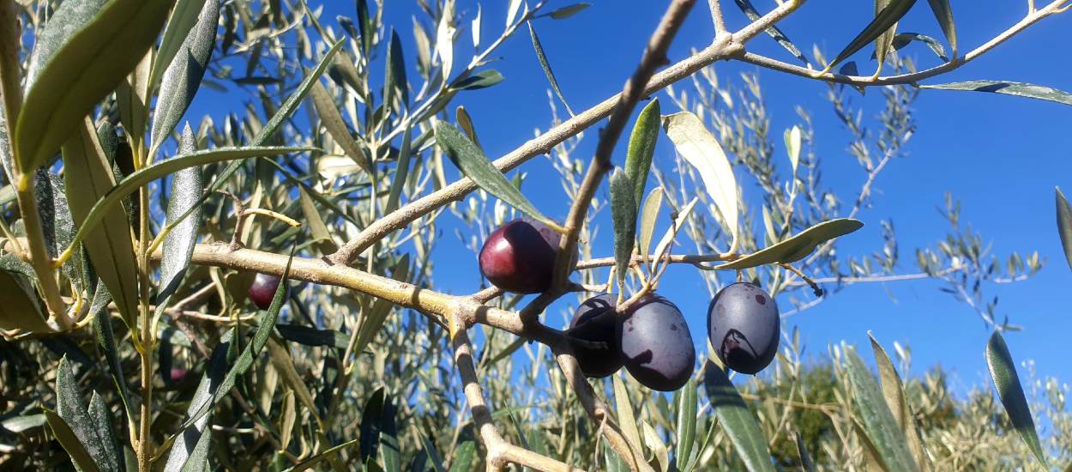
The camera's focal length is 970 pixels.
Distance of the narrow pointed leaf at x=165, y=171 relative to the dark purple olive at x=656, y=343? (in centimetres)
11.8 cm.

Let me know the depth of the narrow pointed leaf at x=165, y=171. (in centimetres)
17.2 cm.

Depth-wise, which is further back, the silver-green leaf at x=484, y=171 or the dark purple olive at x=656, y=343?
The dark purple olive.

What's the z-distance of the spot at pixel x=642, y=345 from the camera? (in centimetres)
23.2 cm.

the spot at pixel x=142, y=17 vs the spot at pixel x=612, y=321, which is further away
The spot at pixel x=612, y=321.

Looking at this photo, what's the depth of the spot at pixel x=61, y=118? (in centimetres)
16.0 cm.

